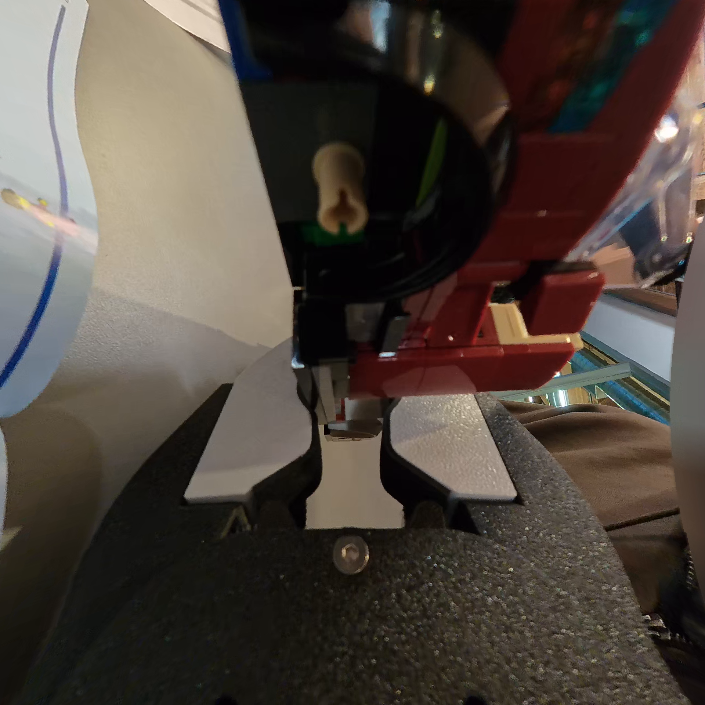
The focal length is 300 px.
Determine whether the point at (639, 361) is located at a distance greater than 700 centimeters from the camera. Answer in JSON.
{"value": false}

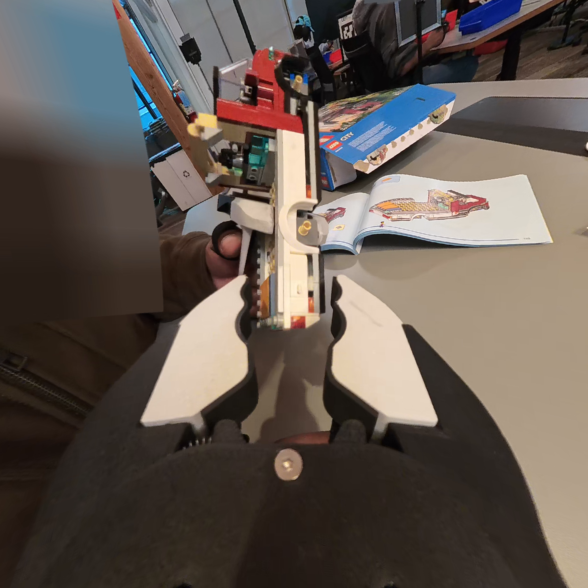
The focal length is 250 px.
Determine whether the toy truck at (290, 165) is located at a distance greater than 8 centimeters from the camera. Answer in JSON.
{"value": true}

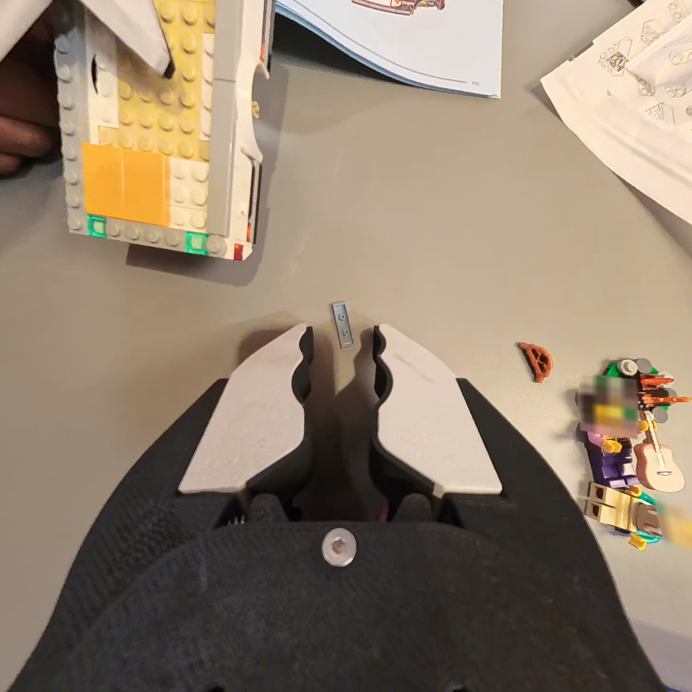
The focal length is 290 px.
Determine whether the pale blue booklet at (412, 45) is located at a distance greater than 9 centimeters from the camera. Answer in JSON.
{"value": true}

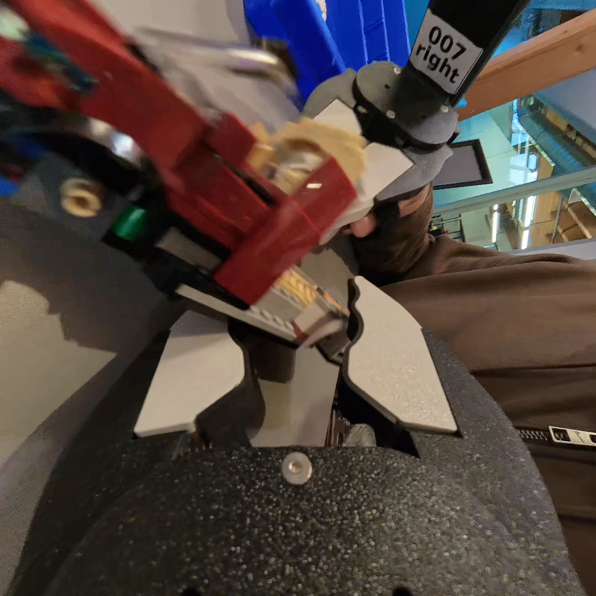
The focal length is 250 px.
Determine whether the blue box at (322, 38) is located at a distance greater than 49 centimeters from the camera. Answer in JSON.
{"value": false}

